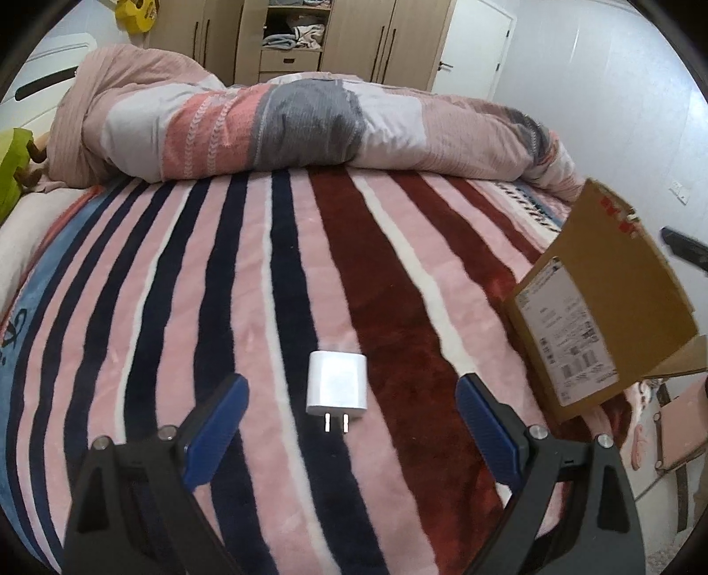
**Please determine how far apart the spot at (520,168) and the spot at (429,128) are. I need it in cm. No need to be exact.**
35 cm

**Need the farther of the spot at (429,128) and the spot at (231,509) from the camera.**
the spot at (429,128)

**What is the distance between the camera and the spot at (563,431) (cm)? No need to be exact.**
18 cm

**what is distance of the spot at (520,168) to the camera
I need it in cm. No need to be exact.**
60 cm

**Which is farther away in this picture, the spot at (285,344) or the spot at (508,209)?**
the spot at (508,209)

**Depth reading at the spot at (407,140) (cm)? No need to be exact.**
44 cm

